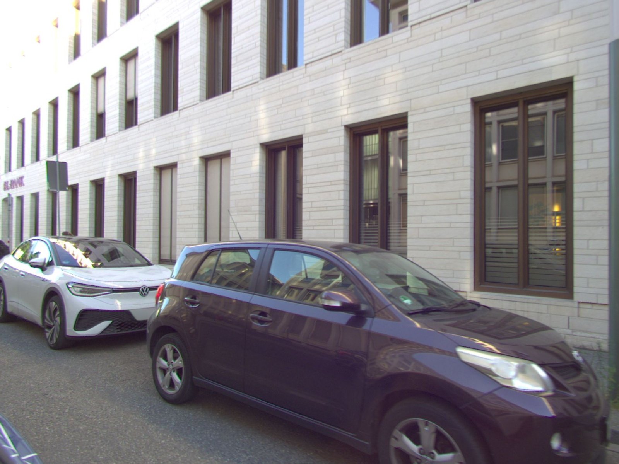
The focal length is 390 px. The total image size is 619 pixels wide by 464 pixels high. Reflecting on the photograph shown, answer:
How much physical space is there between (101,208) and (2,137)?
13.5m

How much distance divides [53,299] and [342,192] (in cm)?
506

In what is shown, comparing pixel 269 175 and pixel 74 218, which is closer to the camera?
pixel 269 175

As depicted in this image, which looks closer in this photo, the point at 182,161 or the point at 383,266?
the point at 383,266

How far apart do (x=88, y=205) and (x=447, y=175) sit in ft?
45.9

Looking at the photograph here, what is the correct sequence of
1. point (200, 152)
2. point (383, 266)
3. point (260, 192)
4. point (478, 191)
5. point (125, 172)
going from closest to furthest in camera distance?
point (383, 266), point (478, 191), point (260, 192), point (200, 152), point (125, 172)

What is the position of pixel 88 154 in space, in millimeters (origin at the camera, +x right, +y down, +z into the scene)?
(-8727, -2965, 15112)

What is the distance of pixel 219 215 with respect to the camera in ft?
33.9

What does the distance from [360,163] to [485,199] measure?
2535 millimetres

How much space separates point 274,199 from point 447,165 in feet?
13.9

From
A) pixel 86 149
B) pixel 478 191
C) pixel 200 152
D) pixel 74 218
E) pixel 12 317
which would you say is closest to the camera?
pixel 478 191

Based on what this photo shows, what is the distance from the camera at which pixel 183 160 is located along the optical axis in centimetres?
1102

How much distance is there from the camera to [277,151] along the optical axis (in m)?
9.47

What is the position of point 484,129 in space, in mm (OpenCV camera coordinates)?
(2812, -1597, 6245)

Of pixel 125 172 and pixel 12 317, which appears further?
pixel 125 172

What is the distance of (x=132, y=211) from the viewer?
13883 mm

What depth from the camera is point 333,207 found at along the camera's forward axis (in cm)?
770

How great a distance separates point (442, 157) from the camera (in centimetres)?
639

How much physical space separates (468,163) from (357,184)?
7.37ft

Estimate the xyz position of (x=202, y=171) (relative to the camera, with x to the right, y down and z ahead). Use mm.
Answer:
(-2954, -1639, 10660)

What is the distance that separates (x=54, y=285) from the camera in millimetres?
5163

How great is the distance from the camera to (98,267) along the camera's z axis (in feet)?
19.5

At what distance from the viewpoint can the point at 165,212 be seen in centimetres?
1201
